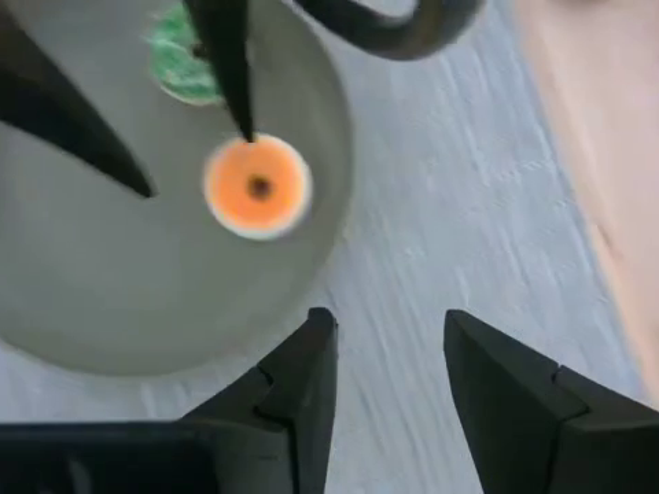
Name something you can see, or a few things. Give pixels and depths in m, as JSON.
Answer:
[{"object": "grey mat", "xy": [459, 206], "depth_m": 0.228}, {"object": "green donut", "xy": [183, 62], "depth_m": 0.210}]

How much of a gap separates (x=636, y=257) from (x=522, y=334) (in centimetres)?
7.5

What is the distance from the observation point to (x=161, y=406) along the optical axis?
0.22 m

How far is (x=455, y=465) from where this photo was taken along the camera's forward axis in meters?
0.22

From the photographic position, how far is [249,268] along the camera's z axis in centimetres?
21.7

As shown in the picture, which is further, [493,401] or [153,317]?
[153,317]

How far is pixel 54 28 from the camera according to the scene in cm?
21.9

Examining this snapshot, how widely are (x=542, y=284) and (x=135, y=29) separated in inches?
9.54

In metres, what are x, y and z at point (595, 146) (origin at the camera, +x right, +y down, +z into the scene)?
(0.143, -0.054, 0.231)

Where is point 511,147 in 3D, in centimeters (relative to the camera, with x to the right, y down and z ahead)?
(9.6, -5.3, 23.0)

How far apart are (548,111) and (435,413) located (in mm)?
169

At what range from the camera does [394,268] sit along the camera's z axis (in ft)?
0.74

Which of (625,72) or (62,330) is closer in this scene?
(62,330)

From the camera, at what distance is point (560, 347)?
0.22m

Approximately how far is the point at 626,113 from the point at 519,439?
0.23 metres

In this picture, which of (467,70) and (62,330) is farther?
(467,70)

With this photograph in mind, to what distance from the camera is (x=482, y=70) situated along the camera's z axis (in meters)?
0.23

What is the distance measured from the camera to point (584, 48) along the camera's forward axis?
0.23m
